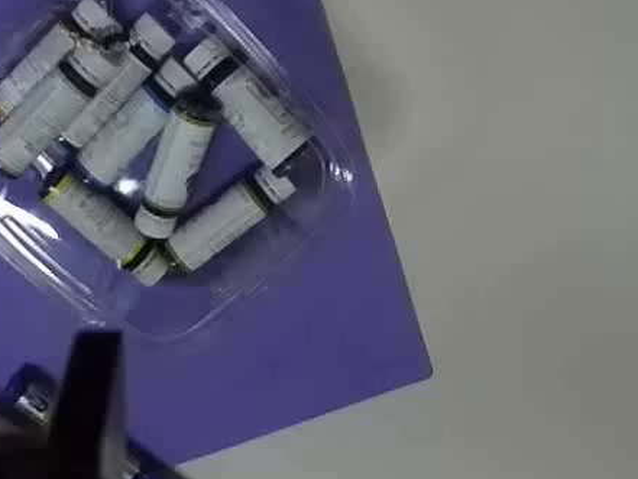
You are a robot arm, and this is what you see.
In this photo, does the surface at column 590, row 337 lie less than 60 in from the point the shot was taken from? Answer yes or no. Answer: yes
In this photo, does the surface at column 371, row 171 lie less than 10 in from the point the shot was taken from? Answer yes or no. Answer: no
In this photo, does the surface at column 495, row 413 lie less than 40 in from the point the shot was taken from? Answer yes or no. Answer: yes
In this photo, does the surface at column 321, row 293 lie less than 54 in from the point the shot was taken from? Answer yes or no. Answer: yes
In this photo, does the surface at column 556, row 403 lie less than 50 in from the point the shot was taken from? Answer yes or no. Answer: yes
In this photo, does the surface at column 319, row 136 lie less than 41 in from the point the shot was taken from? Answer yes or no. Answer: yes
